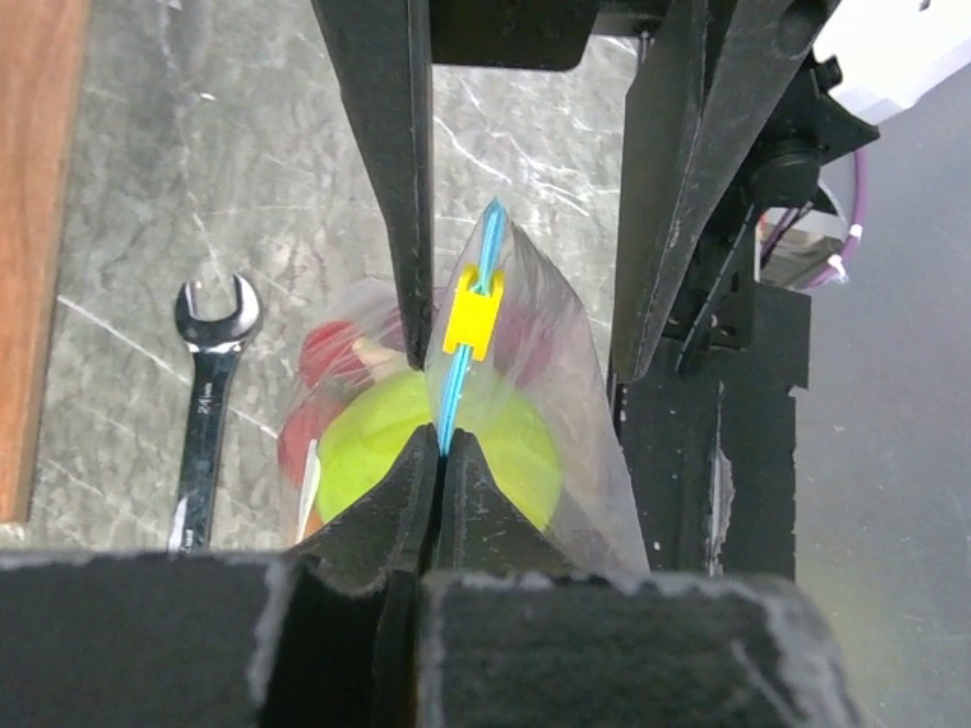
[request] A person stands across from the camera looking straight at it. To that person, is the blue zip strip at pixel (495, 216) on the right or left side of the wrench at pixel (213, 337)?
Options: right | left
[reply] left
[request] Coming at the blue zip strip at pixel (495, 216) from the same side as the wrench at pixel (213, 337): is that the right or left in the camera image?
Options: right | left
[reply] left
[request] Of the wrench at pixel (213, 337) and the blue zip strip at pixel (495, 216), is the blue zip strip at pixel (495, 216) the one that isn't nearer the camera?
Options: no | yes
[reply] no
